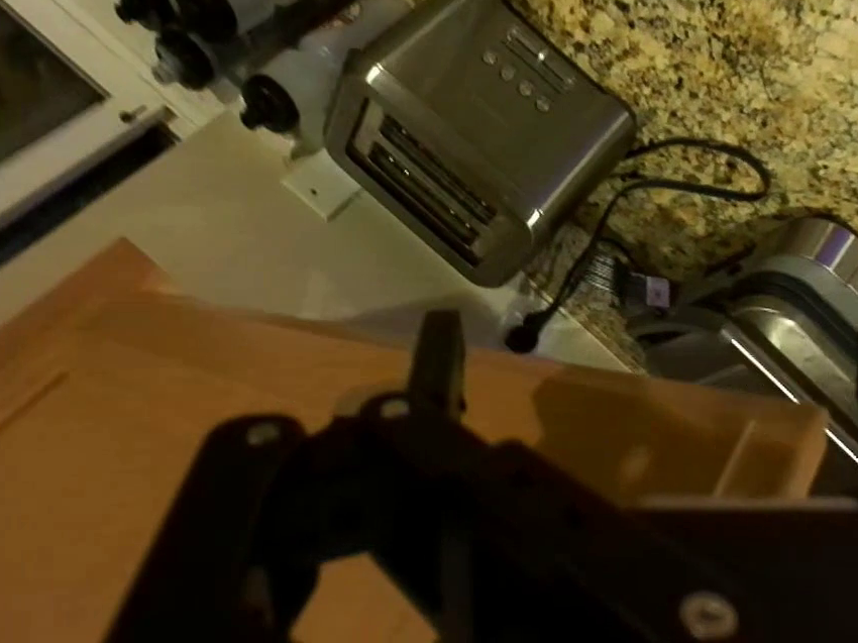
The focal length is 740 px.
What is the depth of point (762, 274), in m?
0.736
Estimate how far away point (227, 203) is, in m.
0.820
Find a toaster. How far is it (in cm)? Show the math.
Pixel: (478, 134)
Opposite edges: (375, 40), (570, 213)
Size in pixels = √((570 - 375)² + (213 - 40)²) = 261 px
Real size ≈ 24.8 cm
Depth = focal length · real size / size in pixels = 740 · 24.8 / 261 = 70.3 cm
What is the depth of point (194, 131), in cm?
83.2
